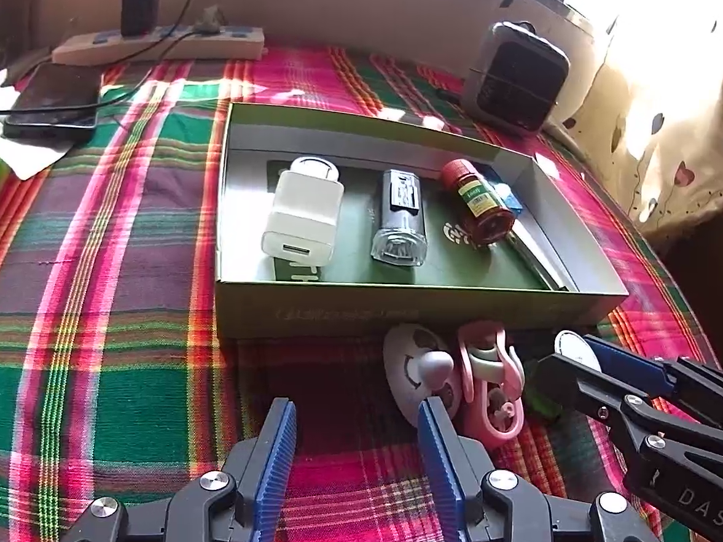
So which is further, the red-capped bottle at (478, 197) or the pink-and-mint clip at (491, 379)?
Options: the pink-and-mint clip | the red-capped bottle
the red-capped bottle
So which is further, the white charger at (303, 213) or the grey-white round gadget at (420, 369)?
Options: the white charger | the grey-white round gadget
the white charger
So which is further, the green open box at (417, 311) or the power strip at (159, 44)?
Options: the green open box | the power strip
the power strip
